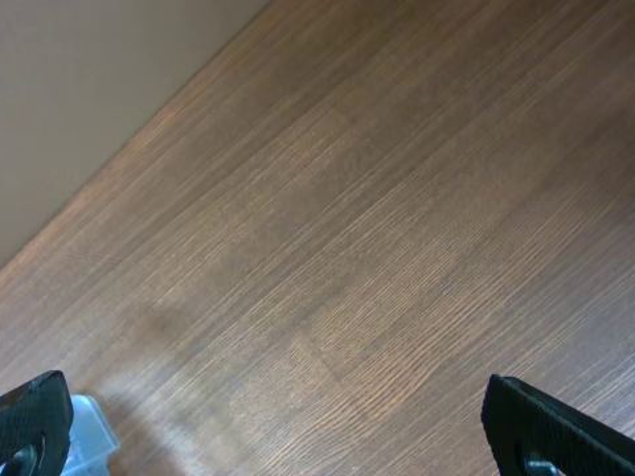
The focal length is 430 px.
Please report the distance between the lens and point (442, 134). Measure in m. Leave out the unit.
0.404
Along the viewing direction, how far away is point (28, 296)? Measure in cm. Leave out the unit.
44.9
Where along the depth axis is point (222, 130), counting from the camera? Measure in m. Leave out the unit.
0.452
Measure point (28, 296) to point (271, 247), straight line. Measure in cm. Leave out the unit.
28.3
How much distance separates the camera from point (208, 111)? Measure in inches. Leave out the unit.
18.2
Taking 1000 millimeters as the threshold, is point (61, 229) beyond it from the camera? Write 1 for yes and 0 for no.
0
